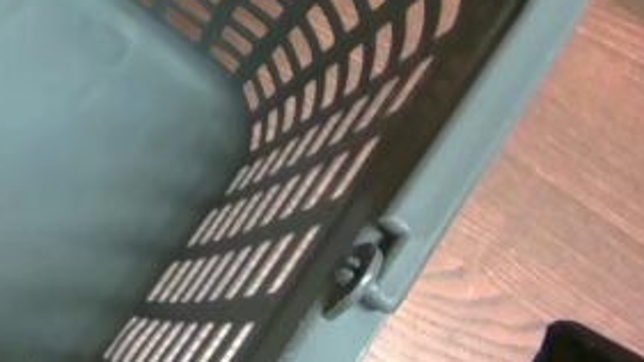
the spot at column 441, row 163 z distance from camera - 19.5cm
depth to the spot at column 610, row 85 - 59.7cm
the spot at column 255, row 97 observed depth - 44.6cm
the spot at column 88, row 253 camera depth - 41.7cm
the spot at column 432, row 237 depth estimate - 19.2cm
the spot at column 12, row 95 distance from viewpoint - 42.0cm
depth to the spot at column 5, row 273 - 40.0cm
